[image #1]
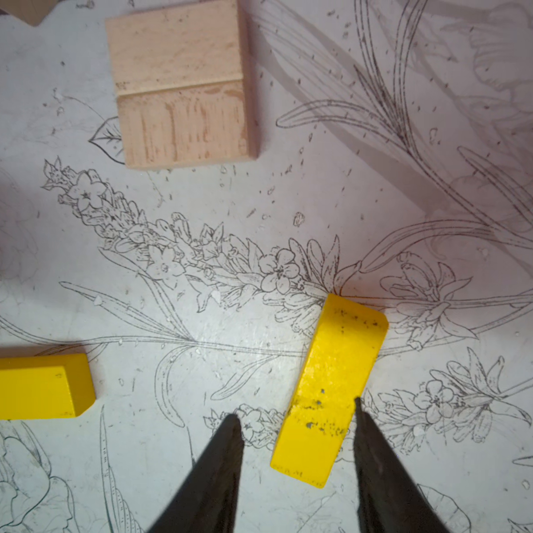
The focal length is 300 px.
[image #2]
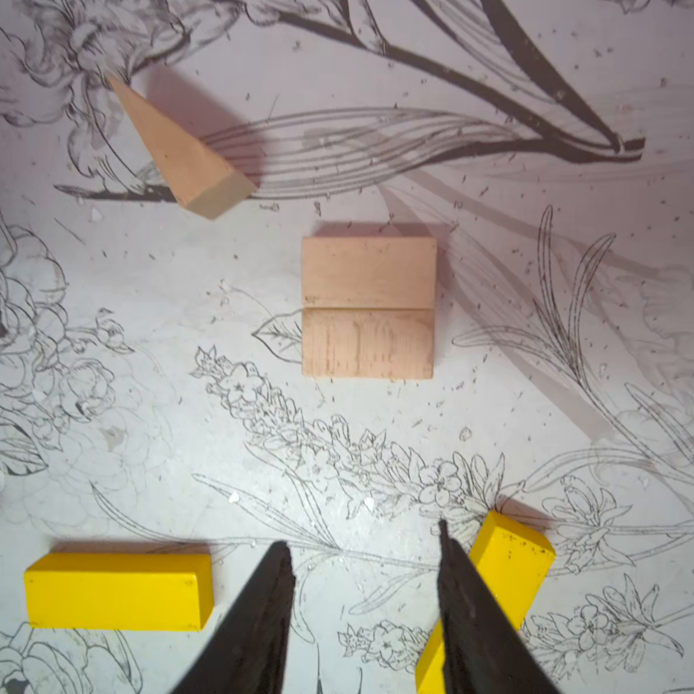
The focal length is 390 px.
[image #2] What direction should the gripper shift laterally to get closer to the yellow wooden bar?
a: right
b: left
b
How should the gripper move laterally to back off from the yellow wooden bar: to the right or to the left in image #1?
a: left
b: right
a
